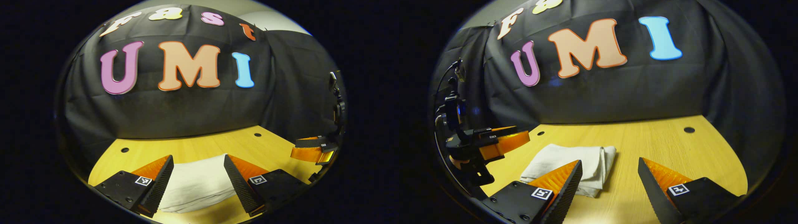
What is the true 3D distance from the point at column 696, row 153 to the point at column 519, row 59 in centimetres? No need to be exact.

approximately 103 centimetres

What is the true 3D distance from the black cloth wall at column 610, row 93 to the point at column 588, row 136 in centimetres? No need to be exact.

approximately 27 centimetres

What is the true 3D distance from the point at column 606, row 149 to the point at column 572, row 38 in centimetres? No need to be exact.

approximately 60 centimetres

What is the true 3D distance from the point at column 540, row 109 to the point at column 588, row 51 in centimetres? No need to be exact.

approximately 52 centimetres

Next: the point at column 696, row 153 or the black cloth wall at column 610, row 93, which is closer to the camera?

the point at column 696, row 153

